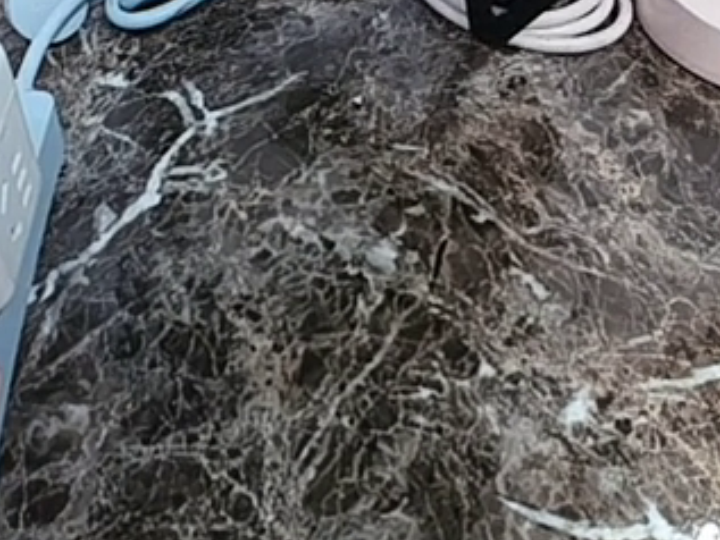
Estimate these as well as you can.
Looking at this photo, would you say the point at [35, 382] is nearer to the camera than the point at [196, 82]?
yes
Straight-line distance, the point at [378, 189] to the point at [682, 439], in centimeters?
13.3 cm
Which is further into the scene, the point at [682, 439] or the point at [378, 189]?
the point at [378, 189]
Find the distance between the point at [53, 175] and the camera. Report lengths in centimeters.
25.6 cm
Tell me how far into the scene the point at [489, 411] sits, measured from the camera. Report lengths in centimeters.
22.5 cm
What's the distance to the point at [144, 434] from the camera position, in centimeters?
21.3 cm
